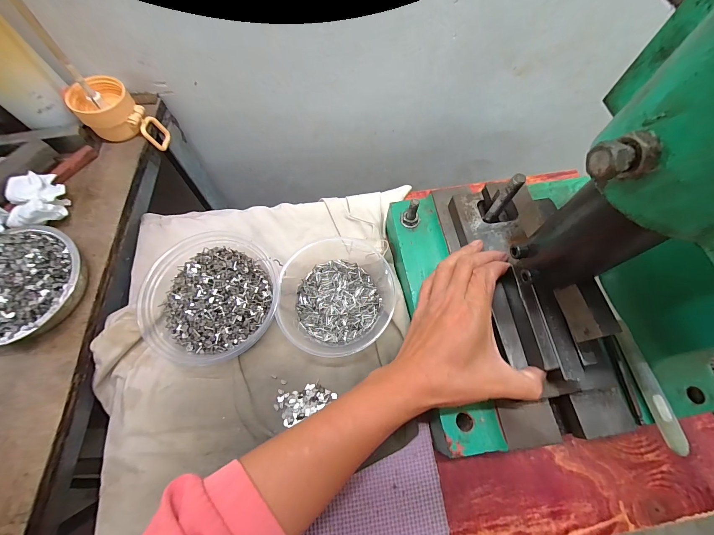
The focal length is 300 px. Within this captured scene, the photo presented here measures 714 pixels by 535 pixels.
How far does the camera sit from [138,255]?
390mm

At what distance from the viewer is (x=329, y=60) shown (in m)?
0.397

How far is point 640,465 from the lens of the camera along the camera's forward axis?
0.298 meters

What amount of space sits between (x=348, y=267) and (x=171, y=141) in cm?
33.6

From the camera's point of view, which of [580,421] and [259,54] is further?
[259,54]

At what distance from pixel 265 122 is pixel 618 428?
0.573 m

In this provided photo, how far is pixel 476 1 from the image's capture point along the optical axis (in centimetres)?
34.3

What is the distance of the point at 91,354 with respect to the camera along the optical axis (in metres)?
0.308

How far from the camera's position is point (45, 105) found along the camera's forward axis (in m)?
0.353

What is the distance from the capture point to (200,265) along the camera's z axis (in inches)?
12.69

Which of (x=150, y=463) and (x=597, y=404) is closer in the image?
(x=597, y=404)

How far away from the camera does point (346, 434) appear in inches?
8.43

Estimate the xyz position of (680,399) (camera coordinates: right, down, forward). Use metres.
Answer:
(0.288, 0.118, 0.270)

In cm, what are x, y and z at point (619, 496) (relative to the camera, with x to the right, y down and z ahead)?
(24.9, 21.7, 28.8)

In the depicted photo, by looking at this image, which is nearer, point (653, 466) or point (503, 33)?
point (653, 466)

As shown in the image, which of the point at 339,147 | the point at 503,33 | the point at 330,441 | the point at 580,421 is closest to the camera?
the point at 330,441

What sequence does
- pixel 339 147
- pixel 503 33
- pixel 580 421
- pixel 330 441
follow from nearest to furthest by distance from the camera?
pixel 330 441 → pixel 580 421 → pixel 503 33 → pixel 339 147

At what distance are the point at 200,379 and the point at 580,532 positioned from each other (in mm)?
387

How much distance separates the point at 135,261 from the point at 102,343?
114 millimetres

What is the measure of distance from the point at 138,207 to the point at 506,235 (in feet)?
1.465

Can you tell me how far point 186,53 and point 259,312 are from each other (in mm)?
343

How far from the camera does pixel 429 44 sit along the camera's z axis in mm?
384

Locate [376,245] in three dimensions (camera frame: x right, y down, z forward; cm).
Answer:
(2.3, -2.5, 35.1)
